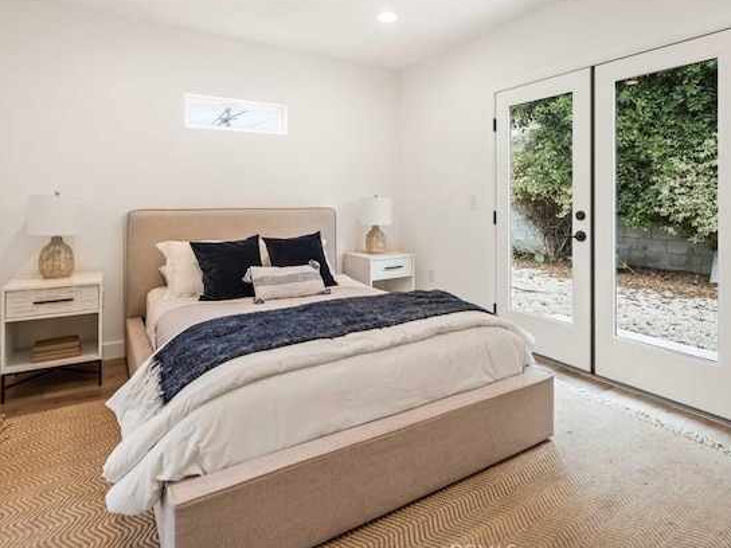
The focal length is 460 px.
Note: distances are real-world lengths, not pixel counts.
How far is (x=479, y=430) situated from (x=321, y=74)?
3.53 metres

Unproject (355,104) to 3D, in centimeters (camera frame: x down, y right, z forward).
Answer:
(-168, -11, 453)

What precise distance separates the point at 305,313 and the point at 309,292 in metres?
0.71

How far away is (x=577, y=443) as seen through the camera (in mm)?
2315

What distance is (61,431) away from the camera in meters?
2.31

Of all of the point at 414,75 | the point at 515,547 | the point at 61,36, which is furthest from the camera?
the point at 414,75

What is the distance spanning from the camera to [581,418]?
2.59 meters

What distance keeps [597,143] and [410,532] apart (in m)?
2.66

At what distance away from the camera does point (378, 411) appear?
69.3 inches

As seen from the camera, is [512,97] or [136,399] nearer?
[136,399]

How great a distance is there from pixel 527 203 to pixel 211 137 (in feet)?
8.54

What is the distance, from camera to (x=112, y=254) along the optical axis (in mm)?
3380

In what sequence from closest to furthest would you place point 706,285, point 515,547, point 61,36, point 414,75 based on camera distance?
point 515,547 < point 706,285 < point 61,36 < point 414,75

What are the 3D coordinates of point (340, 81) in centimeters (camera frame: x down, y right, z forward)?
(-185, -25, 440)

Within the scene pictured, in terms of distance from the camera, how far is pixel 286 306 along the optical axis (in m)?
2.61

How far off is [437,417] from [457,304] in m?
0.81

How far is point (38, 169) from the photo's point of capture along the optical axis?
309cm

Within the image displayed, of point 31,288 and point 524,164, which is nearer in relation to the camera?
point 31,288

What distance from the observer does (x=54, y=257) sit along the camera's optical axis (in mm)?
2979

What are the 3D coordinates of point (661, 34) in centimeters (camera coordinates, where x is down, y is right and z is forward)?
(-137, 169, 272)

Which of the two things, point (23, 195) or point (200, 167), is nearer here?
point (23, 195)

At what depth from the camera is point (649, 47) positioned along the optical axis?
2.79 metres

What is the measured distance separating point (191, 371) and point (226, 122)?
2.82 metres
